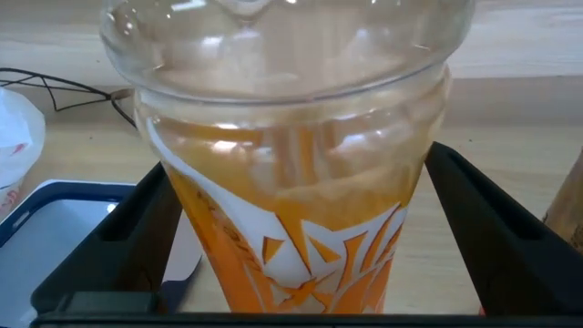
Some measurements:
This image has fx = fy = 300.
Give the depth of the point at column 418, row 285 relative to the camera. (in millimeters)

around 182 millimeters

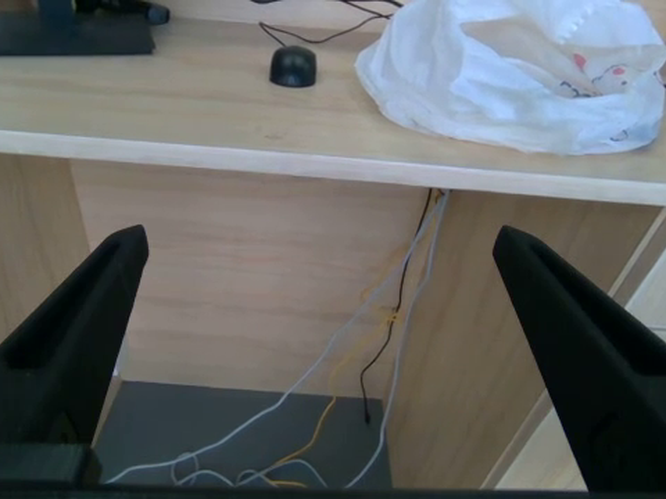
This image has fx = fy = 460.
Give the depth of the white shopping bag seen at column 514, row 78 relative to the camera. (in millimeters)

around 350 millimeters

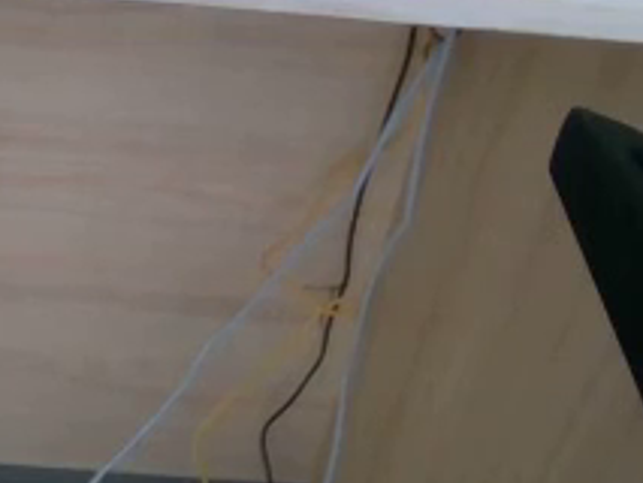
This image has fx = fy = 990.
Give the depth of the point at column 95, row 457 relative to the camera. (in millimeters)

around 1347 millimeters

